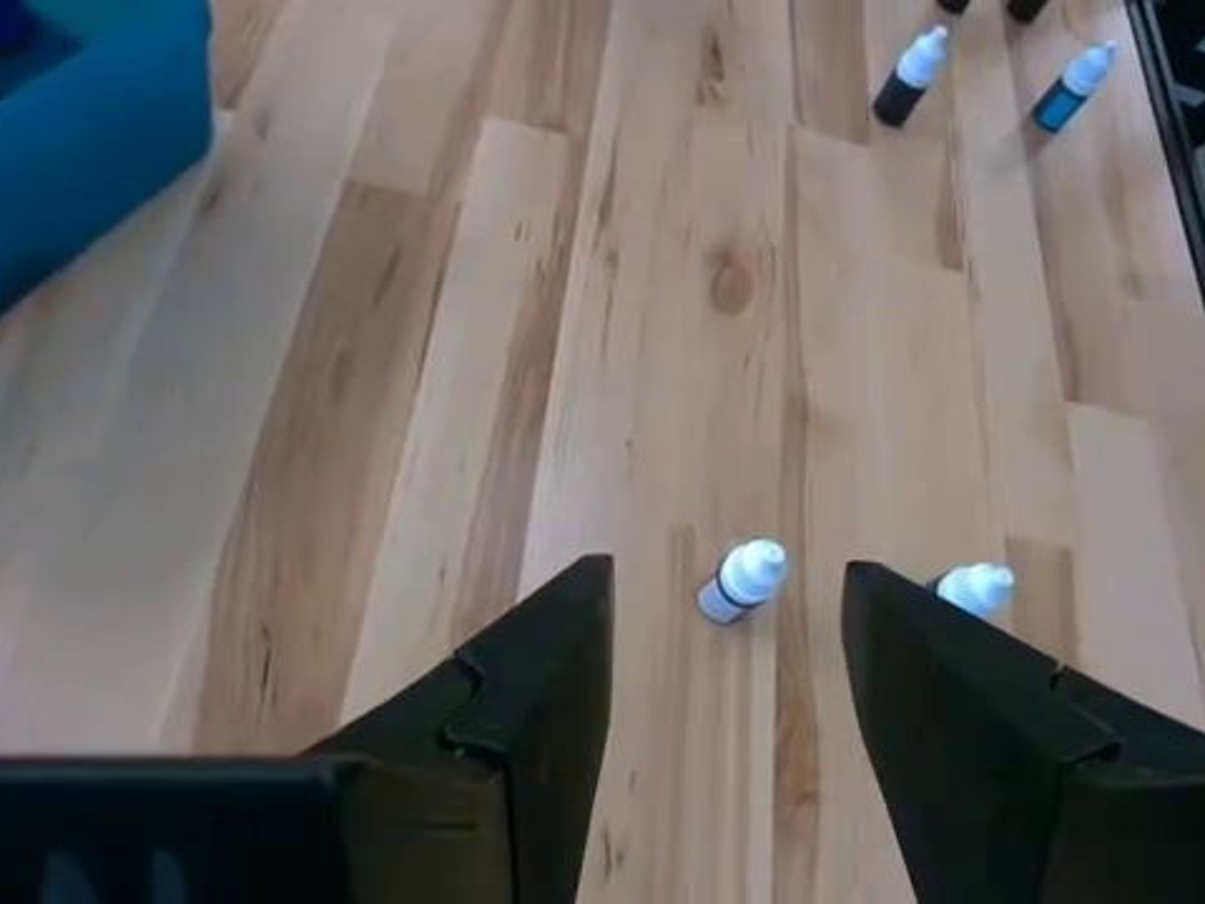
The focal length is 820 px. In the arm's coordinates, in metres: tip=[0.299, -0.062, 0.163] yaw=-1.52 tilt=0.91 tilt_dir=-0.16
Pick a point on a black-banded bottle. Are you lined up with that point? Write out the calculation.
Black-banded bottle: pixel (739, 583)
Where the gripper would land if lowered straight down: (563, 790)
Gap right in the picture ≈ 0.043 m
Gap up in the picture ≈ 0.055 m
Picture right, in the arm's axes = (cos(yaw), sin(yaw)) = (cos(-1.52), sin(-1.52)) = (0.051, -0.999)
Picture up, in the arm's axes = (-sin(yaw), cos(yaw)) = (0.999, 0.051)
Move = gap right · picture right + gap up · picture up = 0.043 · (0.051, -0.999) + 0.055 · (0.999, 0.051) = (0.057, -0.040) m
Goal = tip + move = (0.299, -0.062) + (0.057, -0.040) = (0.356, -0.102) m
Distance to move = √(0.057² + (-0.040)²) = 0.070 m
Lined up (within 0.02 m)? 0.070 ≥ 0.02, so no
